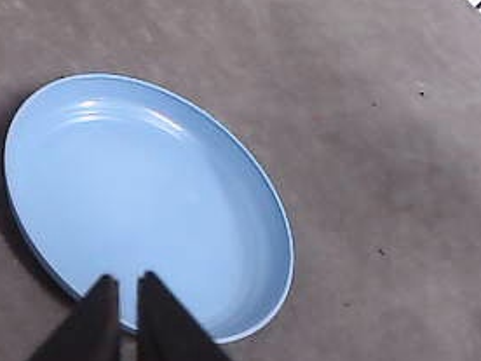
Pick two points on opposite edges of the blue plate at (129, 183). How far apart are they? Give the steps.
Actual span ≈ 19.7 cm
Opposite edges: (10, 126), (287, 292)
Span in the image = √((287 − 10)² + (292 − 126)²) = 323 px
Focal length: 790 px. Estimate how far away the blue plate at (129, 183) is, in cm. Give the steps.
Distance from the camera = focal length × actual span ÷ span in the image = 790 × 19.7 ÷ 323 = 48.2 cm
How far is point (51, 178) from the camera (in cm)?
48.2
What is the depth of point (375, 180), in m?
0.660
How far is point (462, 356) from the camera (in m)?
0.563
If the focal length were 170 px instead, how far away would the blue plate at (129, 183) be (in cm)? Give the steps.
Distance from the camera = focal length × actual span ÷ span in the image = 170 × 19.7 ÷ 323 = 10.4 cm
